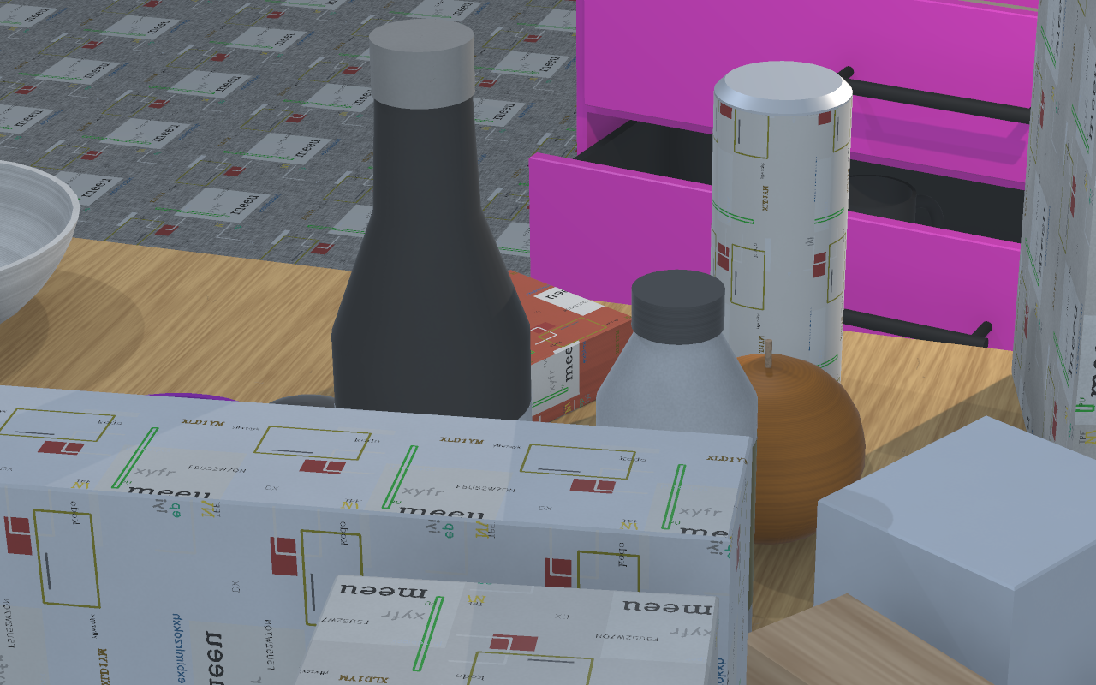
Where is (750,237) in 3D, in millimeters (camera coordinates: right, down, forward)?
(78, -40, 995)

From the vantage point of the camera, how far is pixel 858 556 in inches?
32.39

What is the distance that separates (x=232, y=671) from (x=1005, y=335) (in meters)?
1.184

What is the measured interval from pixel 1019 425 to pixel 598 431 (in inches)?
14.99

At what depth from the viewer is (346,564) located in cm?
65.2

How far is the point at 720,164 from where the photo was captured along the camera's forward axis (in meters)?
0.995

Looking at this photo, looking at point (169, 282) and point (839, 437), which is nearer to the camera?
point (839, 437)

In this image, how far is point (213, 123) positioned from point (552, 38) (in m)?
0.580

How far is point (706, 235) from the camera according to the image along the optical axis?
187.0 cm

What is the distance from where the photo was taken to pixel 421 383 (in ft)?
2.475

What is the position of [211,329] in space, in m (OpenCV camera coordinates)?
(-0.145, -0.006, 1.111)

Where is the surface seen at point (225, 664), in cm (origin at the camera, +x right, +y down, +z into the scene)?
(-8.4, 8.4, 67.1)

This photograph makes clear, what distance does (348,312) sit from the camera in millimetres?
765

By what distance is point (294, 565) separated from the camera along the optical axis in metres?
0.654

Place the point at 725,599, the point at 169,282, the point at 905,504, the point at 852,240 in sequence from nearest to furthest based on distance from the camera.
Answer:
the point at 725,599
the point at 905,504
the point at 169,282
the point at 852,240

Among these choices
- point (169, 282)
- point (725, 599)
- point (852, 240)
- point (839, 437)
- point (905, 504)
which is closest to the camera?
point (725, 599)

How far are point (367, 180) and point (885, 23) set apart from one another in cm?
157.9

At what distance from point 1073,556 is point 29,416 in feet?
1.051

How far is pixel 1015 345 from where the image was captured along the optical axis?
3.445 feet

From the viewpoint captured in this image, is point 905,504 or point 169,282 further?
point 169,282

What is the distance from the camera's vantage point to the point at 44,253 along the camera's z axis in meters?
1.070

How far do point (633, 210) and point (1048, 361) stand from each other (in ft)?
3.114
